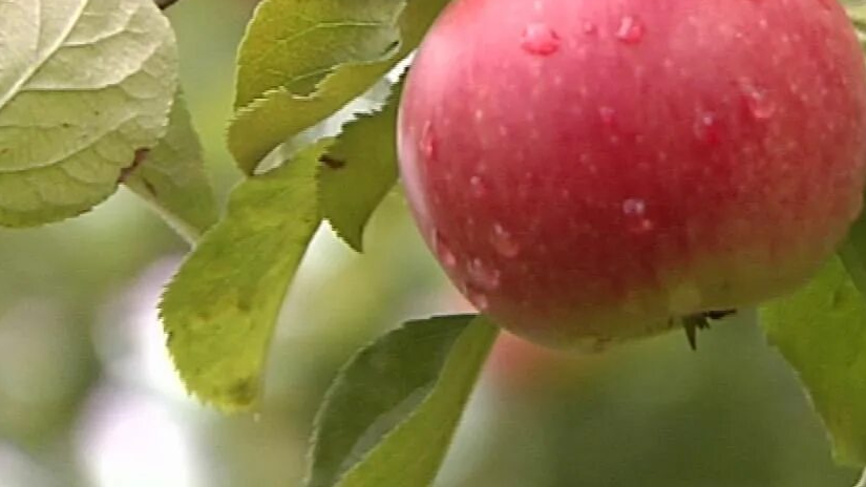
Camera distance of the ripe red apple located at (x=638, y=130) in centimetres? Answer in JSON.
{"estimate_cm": 42.0}

